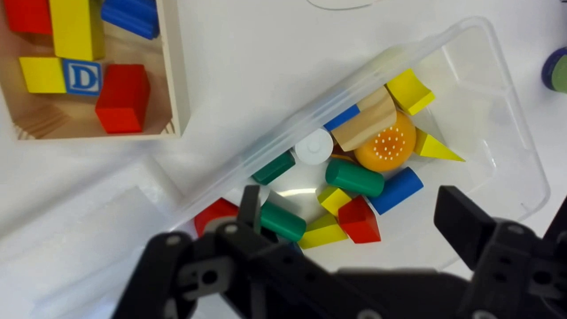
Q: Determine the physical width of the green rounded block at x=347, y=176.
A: 0.03 metres.
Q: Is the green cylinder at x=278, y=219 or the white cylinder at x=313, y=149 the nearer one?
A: The white cylinder.
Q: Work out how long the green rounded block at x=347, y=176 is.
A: 0.07 metres.
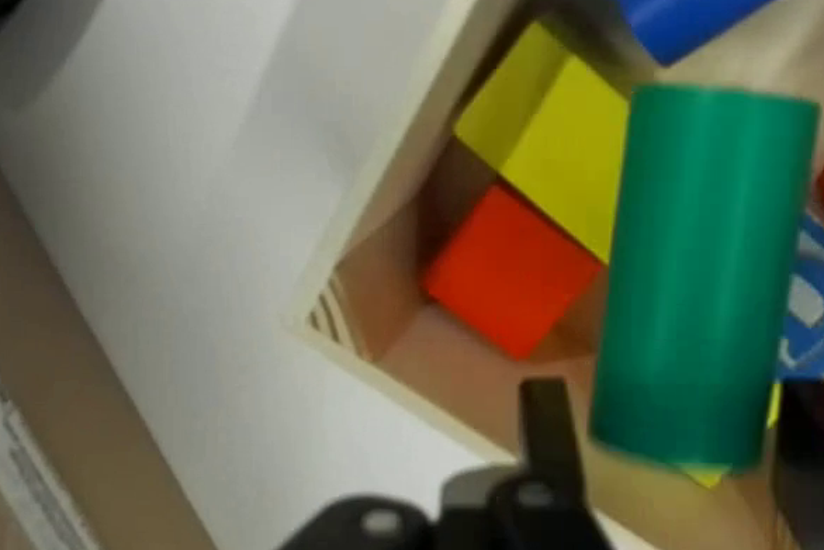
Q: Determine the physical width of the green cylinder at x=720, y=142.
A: 0.03 metres.
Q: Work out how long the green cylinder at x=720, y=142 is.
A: 0.06 metres.
